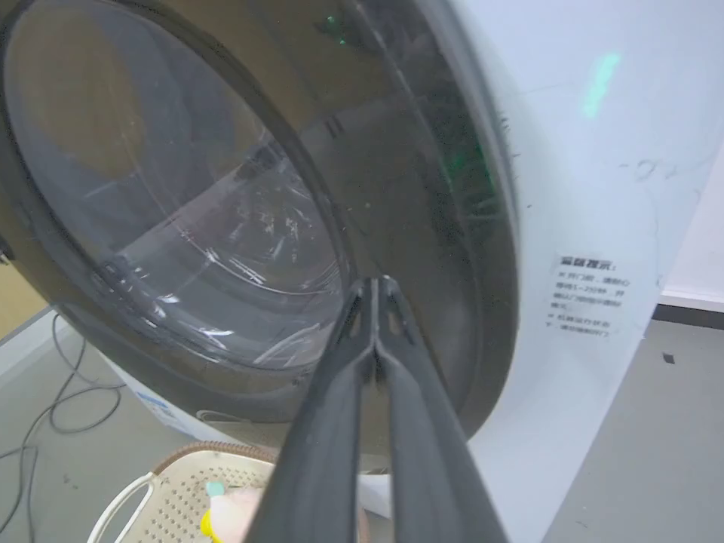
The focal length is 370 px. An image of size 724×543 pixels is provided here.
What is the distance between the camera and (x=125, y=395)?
30.92 inches

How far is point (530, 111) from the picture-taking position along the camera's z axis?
0.464ft

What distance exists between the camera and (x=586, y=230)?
159mm

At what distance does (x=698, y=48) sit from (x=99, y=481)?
89.3 cm

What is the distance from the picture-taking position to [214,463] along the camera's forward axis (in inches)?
19.79

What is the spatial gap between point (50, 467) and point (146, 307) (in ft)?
1.866

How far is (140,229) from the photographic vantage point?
351 millimetres

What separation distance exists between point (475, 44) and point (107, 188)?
329 mm

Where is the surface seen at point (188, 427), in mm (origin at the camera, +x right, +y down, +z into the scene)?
(-283, 255, 602)

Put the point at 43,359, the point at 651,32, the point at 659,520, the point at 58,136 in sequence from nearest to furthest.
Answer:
1. the point at 651,32
2. the point at 58,136
3. the point at 659,520
4. the point at 43,359

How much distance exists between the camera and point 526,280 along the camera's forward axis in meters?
0.187

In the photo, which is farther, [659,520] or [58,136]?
[659,520]

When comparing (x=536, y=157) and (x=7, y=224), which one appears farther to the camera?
(x=7, y=224)

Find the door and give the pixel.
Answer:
[415, 188]

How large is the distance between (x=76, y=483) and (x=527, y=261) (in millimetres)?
838

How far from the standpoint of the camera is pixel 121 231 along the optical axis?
1.155 ft

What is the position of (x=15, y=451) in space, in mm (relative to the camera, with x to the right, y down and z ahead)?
(-690, 358, 710)

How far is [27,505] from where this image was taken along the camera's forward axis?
0.617 meters
